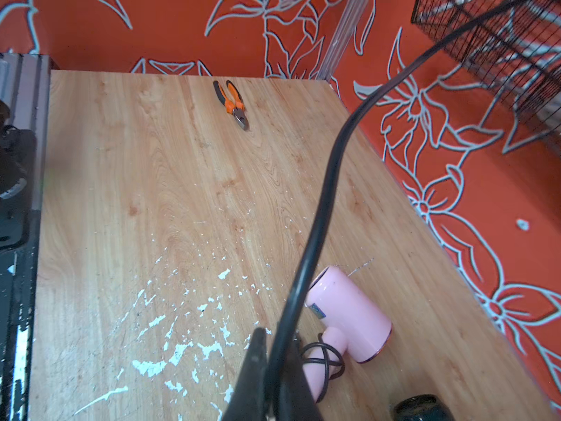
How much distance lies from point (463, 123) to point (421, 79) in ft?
0.45

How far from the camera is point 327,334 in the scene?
33.4cm

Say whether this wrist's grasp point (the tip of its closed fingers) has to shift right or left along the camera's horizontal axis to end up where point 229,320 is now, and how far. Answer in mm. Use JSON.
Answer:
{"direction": "left", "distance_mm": 71}

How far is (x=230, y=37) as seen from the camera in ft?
1.97

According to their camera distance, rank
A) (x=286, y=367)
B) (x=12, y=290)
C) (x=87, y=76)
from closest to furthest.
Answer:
1. (x=286, y=367)
2. (x=12, y=290)
3. (x=87, y=76)

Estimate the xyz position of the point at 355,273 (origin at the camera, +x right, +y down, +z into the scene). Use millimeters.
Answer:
(139, 108, 446)

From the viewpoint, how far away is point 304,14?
2.065 ft

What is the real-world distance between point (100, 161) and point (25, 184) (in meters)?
0.10

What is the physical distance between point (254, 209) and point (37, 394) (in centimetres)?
34.3

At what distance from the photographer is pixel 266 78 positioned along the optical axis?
2.211 ft

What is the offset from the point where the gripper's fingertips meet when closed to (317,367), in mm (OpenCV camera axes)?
(50, 135, 207)

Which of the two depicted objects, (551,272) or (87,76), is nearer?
(551,272)

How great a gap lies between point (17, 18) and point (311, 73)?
714 millimetres

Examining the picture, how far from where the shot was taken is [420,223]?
1.874ft

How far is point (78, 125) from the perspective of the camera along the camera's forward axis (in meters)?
0.42

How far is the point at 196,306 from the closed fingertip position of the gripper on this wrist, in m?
0.28

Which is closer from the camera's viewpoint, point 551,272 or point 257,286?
point 257,286

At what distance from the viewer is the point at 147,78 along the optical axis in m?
0.53

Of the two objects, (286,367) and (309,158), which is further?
(309,158)

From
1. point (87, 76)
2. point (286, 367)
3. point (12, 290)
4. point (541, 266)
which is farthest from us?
point (87, 76)

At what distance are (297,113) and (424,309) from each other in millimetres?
506

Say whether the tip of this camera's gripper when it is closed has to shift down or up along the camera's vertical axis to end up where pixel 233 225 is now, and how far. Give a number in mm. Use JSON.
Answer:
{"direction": "up", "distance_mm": 24}

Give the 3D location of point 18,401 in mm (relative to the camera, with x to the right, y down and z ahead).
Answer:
(-276, 188, 241)

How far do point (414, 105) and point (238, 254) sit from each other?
1.749 ft

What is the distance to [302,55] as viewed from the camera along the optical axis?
0.73m

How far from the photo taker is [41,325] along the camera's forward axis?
0.893 ft

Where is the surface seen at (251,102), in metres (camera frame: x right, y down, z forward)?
(-0.077, -0.260, 0.601)
